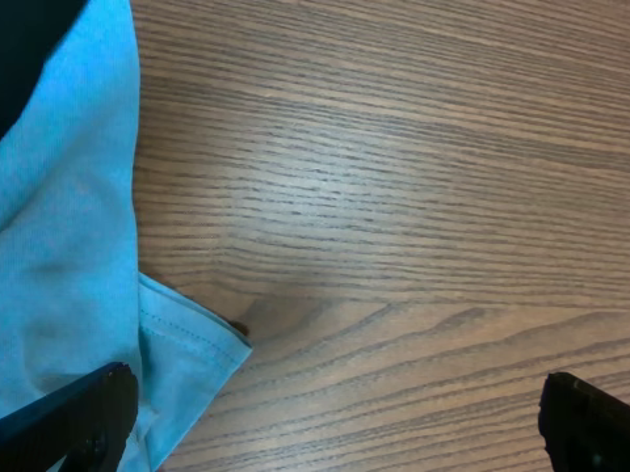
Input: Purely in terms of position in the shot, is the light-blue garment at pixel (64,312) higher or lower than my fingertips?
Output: higher
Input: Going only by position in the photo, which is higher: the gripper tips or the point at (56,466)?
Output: the gripper tips
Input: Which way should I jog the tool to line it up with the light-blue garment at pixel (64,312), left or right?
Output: left
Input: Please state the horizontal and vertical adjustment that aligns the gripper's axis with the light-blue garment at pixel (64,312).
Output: left by 10.5 cm / down by 2.5 cm
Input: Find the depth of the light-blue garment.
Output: 16.1 cm
